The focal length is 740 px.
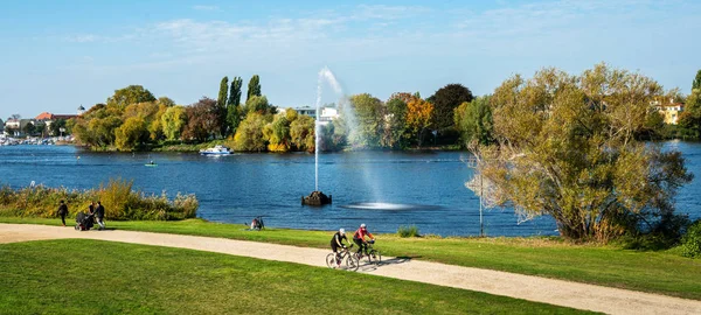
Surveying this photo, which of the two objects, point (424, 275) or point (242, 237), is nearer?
point (424, 275)

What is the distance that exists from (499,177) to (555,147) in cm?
351

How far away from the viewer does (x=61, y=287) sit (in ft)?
77.7

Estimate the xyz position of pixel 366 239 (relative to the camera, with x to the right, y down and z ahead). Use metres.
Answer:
(0.58, 3.02, 27.12)

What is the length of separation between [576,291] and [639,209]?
16.7 m

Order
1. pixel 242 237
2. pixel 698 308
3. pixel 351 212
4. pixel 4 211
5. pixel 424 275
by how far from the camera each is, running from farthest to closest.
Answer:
pixel 351 212, pixel 4 211, pixel 242 237, pixel 424 275, pixel 698 308

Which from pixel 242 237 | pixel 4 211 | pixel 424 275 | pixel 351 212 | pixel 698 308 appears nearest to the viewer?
pixel 698 308

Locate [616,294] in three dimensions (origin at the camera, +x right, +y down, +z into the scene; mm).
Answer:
(8188, 4229, 22828)

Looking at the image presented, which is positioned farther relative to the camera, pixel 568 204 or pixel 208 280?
pixel 568 204

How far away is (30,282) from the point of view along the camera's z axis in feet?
79.4

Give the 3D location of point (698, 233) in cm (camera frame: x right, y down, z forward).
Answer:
(1623, 357, 3459)

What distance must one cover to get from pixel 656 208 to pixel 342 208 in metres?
30.3

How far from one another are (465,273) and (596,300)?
5.06 meters

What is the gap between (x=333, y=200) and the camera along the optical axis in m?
71.3

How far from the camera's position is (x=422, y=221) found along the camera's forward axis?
5544cm

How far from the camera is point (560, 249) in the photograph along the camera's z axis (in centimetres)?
3581

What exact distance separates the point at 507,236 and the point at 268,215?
21.0m

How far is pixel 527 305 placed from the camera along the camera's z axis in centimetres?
2144

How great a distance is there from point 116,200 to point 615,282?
32.9 metres

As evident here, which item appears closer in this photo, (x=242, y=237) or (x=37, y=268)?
(x=37, y=268)

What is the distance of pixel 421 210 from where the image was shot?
62.2 m

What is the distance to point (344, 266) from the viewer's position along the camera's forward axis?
89.3ft

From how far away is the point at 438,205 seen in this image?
6581 cm
